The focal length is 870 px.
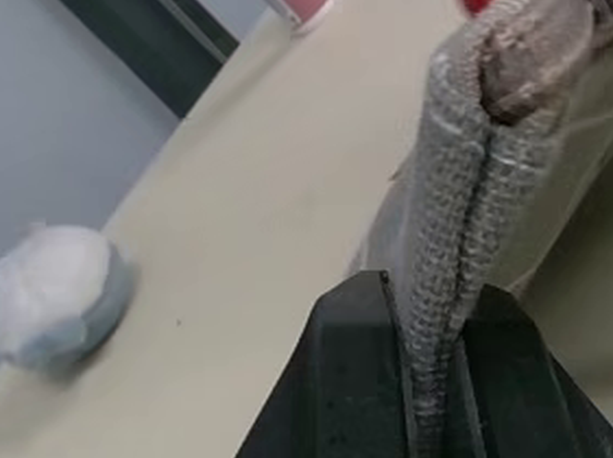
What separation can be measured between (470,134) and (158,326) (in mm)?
356

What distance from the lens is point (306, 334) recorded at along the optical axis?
0.249 ft

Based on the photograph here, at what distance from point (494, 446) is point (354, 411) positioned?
1.1cm

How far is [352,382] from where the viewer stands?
0.070 m

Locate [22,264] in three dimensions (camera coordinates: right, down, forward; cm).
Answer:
(-14.8, 1.9, 45.7)

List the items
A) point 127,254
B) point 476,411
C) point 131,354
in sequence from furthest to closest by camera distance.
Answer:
point 127,254 → point 131,354 → point 476,411

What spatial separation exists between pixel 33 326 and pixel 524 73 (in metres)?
0.396

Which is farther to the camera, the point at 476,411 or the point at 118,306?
the point at 118,306

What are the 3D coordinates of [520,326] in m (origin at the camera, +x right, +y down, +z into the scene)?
(0.019, 0.008, 0.075)

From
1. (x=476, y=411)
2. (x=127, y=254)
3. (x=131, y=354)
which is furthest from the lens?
(x=127, y=254)

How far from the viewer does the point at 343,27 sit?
1.787 feet

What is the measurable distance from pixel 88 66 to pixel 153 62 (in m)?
0.073

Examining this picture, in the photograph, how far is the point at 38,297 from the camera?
43.8cm

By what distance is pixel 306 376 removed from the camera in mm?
72

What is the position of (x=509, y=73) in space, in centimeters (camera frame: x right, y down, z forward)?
(1.7, -1.3, 7.0)

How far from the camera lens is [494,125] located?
0.070 metres

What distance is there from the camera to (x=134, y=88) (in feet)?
3.332

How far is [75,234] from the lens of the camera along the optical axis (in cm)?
47.7

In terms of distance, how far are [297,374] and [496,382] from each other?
17 millimetres

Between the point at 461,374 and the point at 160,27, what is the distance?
3.135 feet

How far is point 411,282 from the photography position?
0.075m
